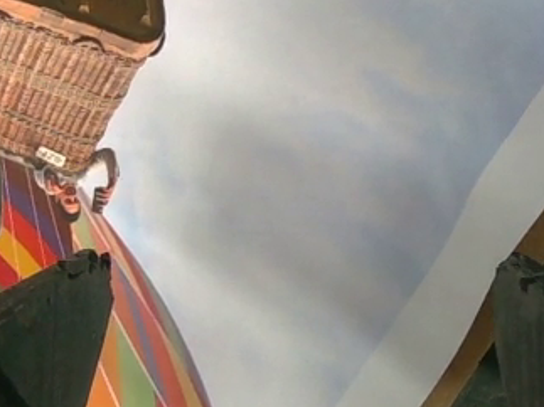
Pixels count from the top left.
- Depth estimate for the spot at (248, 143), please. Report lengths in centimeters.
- ~18.1 cm
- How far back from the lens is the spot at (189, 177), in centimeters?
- ~19.1 cm
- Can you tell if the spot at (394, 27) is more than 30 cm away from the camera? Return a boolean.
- false
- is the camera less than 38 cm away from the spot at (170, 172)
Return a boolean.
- true
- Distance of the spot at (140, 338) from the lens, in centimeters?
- ~20.8 cm
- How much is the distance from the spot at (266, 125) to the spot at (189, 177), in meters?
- ~0.027 m
